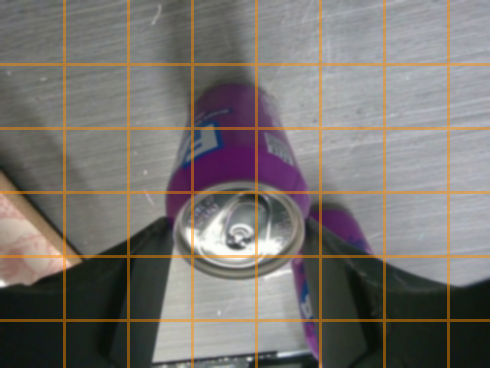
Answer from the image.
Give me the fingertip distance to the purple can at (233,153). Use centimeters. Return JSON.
{"estimate_cm": 4.3}
